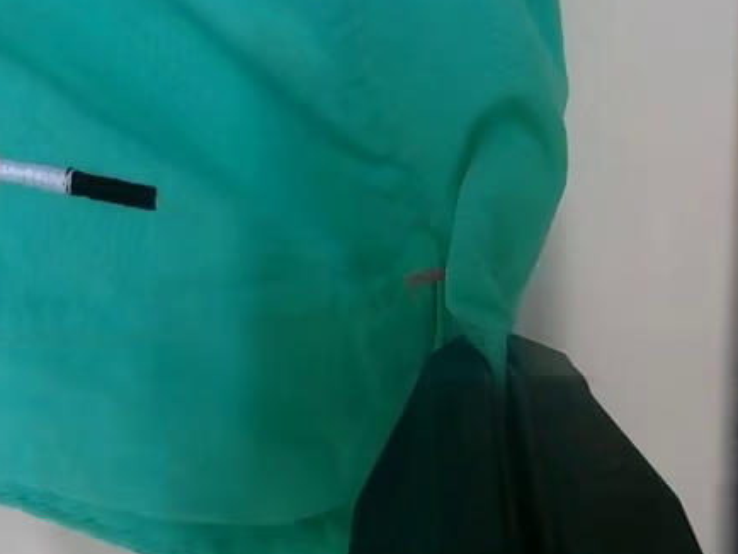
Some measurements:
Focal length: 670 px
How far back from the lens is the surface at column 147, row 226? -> roughly 12.0 centimetres
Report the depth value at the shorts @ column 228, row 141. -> roughly 11.7 centimetres
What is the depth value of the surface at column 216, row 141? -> roughly 11.8 centimetres
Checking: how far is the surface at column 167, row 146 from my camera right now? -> roughly 12.1 centimetres
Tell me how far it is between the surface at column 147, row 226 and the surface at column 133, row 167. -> roughly 1.1 centimetres
